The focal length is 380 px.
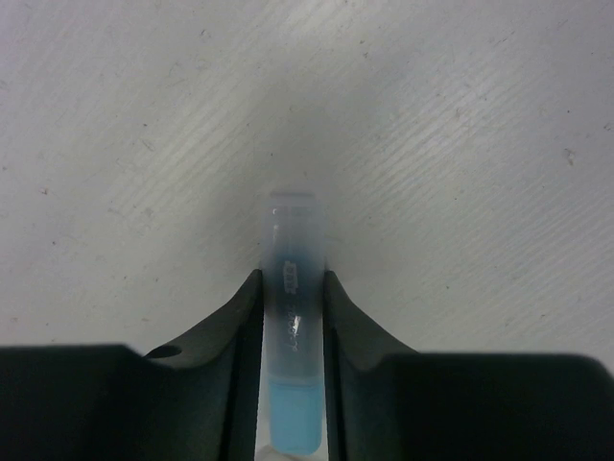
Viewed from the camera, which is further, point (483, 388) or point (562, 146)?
point (562, 146)

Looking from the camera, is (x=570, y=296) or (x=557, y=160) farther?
(x=570, y=296)

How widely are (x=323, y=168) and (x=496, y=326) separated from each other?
0.334 feet

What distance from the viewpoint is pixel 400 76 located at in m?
0.120

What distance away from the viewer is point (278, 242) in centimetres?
13.7

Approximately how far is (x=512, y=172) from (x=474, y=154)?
1.6cm

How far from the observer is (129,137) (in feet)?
0.418

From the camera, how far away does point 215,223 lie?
0.459ft

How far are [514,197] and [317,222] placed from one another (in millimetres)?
73

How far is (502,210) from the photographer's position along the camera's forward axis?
0.455ft

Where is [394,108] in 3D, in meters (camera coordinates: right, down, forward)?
(0.027, -0.042, 0.124)

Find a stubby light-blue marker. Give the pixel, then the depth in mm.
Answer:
[292,240], 136 mm

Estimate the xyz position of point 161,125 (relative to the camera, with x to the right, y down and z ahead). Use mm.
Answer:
(-51, -37, 126)

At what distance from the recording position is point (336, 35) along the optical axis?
4.54 inches

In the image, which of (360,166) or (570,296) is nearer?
(360,166)

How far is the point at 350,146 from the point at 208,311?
89mm

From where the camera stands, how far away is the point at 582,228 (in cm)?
14.2

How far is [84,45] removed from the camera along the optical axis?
0.381ft
